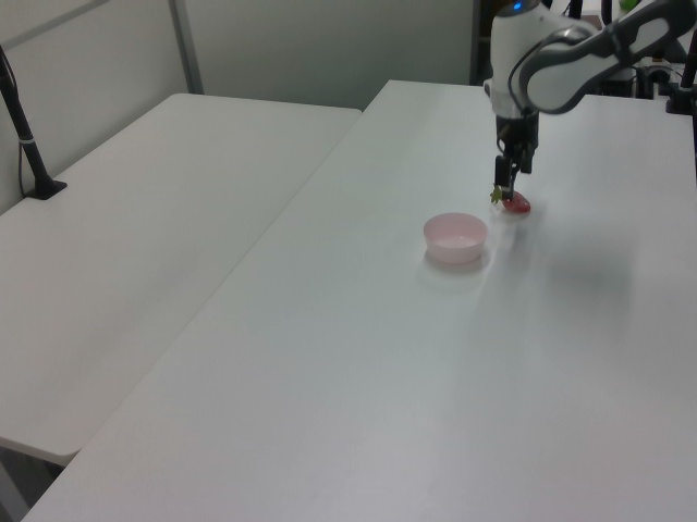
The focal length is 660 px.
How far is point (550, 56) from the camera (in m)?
0.98
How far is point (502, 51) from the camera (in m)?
1.08
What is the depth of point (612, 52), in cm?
93.4
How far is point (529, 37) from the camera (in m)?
1.06
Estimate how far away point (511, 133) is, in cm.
117.8
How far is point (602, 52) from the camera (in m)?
0.94
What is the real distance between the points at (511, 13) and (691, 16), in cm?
27.8
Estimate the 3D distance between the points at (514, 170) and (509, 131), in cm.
7.9
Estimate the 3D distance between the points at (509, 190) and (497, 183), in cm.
3.5
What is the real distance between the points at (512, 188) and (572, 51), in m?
0.32
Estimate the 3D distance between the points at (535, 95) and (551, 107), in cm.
3.1
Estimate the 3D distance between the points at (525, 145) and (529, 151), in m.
0.03
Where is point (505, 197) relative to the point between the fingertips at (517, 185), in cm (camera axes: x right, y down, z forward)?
-3.2, 2.7, -3.8
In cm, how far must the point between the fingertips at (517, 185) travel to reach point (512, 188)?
5.7
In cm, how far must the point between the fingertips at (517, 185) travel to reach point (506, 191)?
6.1
